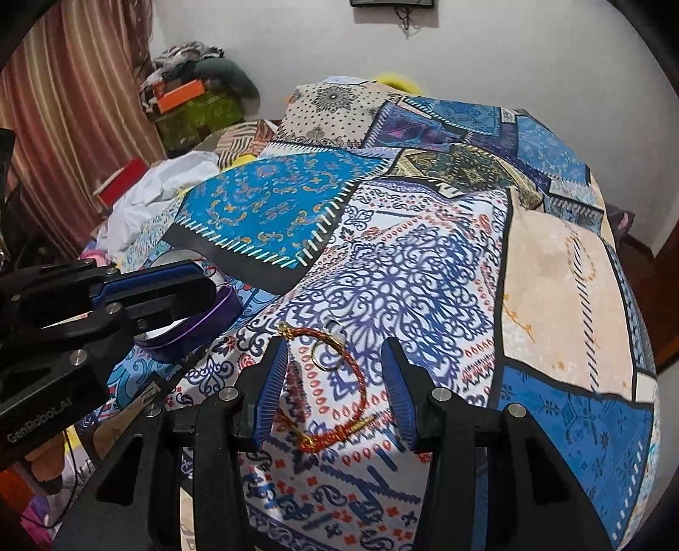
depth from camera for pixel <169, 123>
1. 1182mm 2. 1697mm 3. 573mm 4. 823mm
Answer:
1
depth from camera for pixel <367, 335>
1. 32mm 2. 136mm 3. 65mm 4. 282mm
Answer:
2
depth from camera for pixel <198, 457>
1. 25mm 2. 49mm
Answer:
2
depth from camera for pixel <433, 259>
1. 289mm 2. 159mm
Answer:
2
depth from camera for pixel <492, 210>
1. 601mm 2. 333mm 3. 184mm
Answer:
3
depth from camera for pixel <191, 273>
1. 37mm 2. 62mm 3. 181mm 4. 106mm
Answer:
4
